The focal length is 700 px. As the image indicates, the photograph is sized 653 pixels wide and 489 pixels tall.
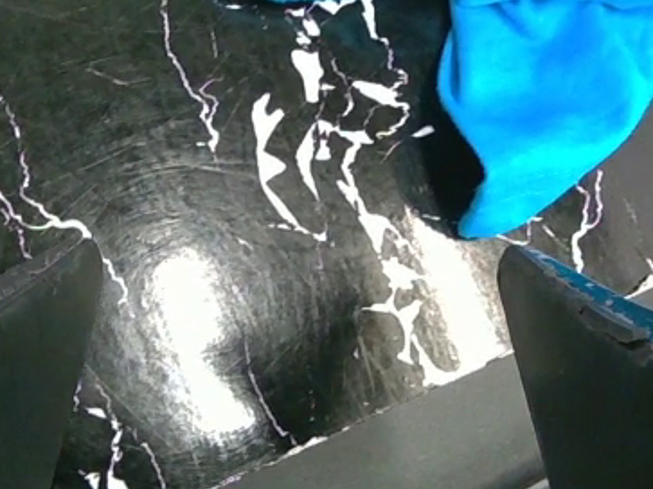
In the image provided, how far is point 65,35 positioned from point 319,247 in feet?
0.262

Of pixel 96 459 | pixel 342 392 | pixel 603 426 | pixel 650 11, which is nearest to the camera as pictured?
pixel 603 426

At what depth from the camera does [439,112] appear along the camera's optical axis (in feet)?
0.634

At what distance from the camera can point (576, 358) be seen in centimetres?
11.2

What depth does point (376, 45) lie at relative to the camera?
189 millimetres

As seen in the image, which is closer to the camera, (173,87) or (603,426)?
(603,426)

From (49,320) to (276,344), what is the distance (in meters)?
0.060

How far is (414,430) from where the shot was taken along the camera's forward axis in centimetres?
18.0

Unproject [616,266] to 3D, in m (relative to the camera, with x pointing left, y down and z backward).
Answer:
(-0.084, 0.006, -0.207)

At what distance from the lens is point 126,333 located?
0.518 ft

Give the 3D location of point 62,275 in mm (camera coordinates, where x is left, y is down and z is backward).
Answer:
(48, 6, -128)

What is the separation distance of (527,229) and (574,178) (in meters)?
0.021

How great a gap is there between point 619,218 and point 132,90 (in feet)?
0.473

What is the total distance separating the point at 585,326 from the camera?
4.24 inches

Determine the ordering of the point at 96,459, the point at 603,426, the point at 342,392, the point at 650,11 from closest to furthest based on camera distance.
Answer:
the point at 603,426, the point at 96,459, the point at 342,392, the point at 650,11

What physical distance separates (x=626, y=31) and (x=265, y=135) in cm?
10.5

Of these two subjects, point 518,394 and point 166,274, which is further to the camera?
point 518,394

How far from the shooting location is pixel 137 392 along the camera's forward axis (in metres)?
0.157

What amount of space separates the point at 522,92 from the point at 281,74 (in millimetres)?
64

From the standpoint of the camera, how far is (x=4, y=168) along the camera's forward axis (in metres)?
0.153

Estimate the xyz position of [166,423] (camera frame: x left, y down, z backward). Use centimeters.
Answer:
(3.6, 4.0, -15.9)

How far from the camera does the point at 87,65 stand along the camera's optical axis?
16.1cm

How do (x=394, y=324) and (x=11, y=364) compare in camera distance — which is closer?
(x=11, y=364)
